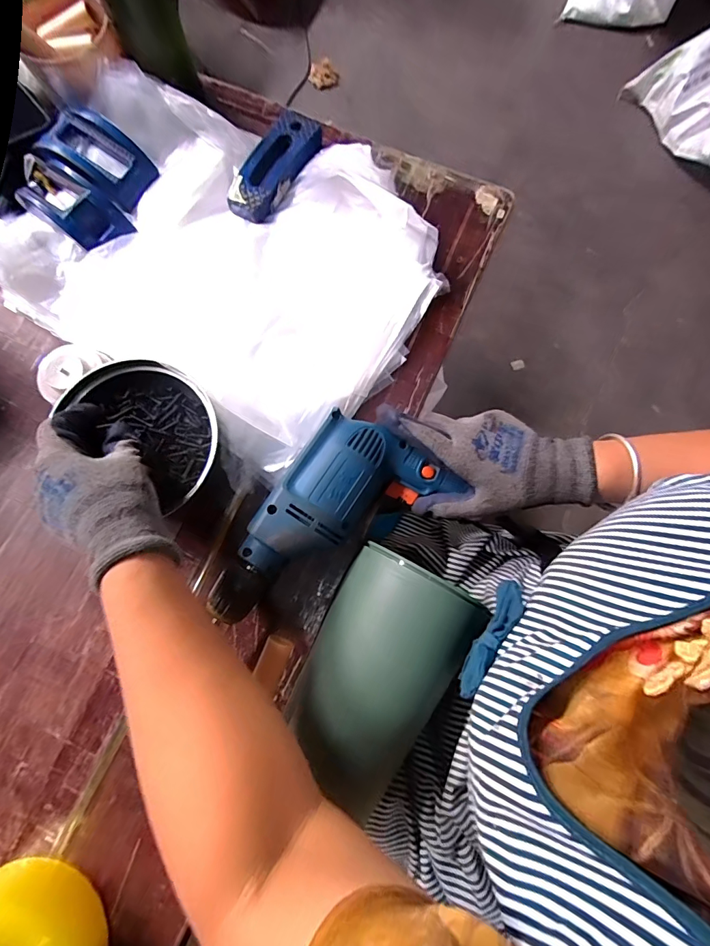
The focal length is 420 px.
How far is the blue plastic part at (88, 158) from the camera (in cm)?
47.9
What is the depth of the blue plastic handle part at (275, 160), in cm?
48.5
